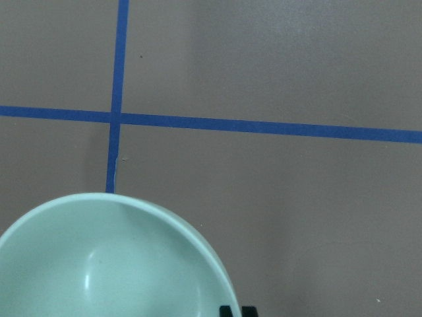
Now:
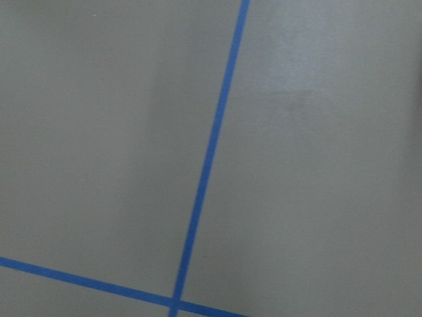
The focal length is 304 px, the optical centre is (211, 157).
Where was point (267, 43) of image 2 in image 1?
out of view
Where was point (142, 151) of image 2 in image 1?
out of view
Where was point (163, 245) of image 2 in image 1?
[138, 53]
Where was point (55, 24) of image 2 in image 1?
out of view
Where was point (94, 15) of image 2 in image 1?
out of view
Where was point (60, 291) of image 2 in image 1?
[32, 130]
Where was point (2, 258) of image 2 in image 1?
out of view
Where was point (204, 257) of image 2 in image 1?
[189, 58]
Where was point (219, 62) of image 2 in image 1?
out of view
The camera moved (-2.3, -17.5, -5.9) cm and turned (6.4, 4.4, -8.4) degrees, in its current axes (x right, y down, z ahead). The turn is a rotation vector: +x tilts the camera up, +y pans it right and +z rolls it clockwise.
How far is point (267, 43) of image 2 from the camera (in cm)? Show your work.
Match in image 1: out of view, so can't triangulate
Depth ≈ 36.3 cm
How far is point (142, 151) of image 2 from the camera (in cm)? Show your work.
Match in image 1: out of view, so can't triangulate
Depth ≈ 35.8 cm
